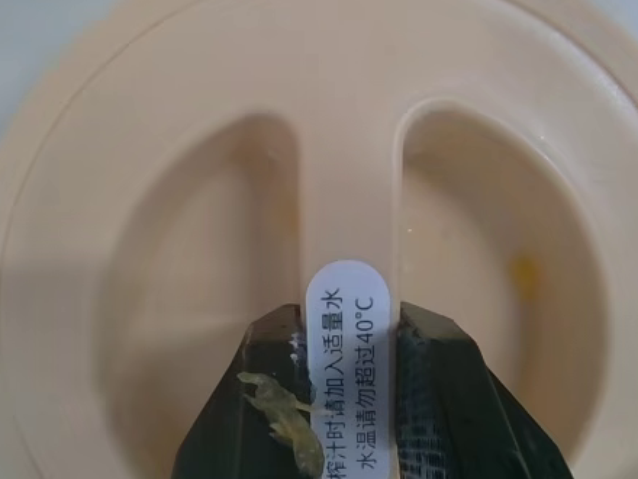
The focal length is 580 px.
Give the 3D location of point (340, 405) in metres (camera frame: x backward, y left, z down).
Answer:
(-0.088, -0.003, 0.026)

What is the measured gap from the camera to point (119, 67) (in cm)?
9.3

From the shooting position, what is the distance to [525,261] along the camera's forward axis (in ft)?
0.357

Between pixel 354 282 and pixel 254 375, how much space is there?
0.076 feet

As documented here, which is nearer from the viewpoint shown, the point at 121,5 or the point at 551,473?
the point at 551,473

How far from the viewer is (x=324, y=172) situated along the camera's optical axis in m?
0.090

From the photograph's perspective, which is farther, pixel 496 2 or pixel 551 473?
pixel 496 2

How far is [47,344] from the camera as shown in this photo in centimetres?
9.0

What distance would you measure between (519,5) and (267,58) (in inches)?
1.71

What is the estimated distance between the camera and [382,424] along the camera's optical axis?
0.089 m

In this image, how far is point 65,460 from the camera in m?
0.091

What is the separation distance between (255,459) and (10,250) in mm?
56

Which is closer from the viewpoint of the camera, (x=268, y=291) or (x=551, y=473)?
(x=551, y=473)

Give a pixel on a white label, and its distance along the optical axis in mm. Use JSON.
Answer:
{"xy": [345, 365], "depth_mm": 88}

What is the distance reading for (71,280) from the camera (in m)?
0.091

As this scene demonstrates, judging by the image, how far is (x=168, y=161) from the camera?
0.093 m

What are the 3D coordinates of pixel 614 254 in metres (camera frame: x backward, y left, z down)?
(-0.099, -0.050, 0.003)

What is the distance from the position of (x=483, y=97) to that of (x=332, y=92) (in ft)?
0.082
